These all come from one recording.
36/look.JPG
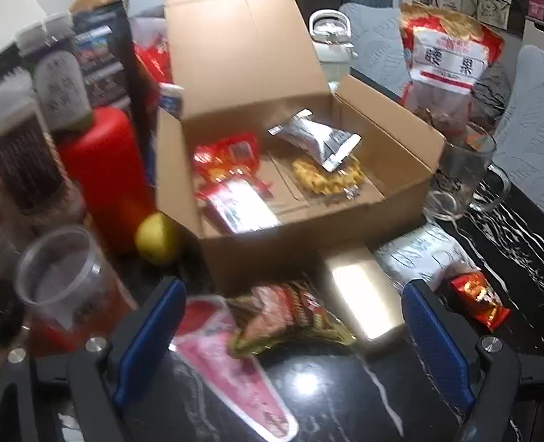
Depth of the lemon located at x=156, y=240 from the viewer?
11.7 inches.
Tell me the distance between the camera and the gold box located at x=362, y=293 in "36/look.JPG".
9.6 inches.
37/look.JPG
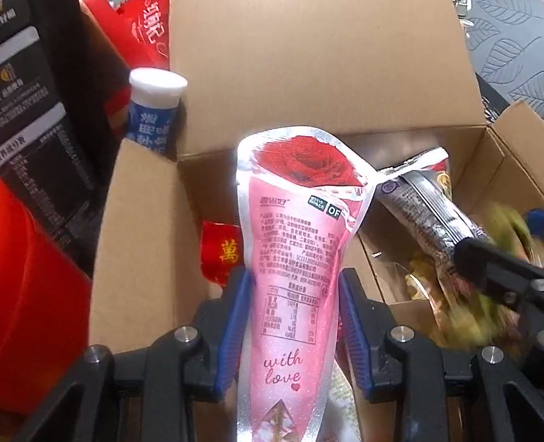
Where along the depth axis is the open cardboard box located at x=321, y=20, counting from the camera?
6.7 inches.
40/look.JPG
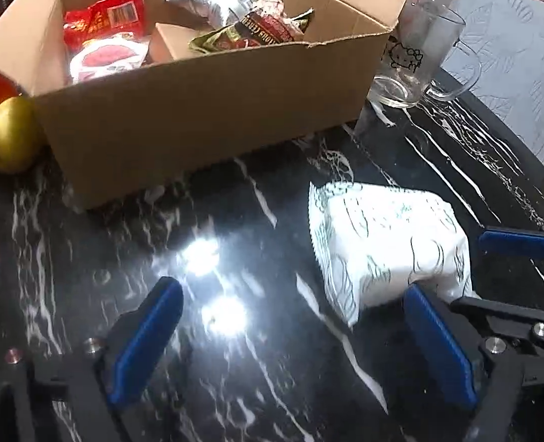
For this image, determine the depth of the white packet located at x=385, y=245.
5.2 inches.
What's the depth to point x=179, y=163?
7.2 inches.
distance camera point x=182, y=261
6.4 inches.
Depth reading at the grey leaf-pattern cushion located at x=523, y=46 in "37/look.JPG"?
14.5 inches.
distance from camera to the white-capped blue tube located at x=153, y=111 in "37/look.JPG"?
5.8 inches.
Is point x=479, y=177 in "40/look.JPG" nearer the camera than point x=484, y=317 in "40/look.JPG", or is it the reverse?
Point x=484, y=317 in "40/look.JPG".
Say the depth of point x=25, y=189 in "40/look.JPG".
6.7 inches.
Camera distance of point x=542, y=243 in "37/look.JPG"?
4.9 inches.
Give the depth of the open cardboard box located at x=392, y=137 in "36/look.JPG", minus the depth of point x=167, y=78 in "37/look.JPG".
7.2 inches.
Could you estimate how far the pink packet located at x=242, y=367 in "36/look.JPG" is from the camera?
9.1 inches.
